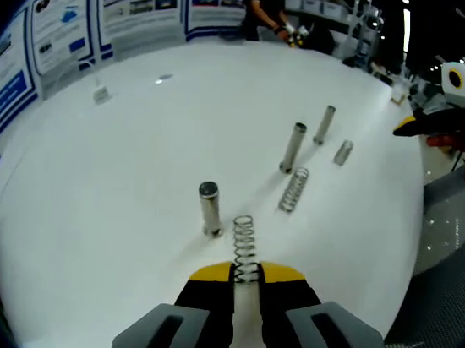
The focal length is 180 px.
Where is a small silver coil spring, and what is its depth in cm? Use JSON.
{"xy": [243, 223], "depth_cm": 15.1}
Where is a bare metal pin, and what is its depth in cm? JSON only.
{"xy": [300, 128], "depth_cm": 15.1}
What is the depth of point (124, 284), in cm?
10.3
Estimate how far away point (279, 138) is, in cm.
23.3
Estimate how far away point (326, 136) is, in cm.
25.3
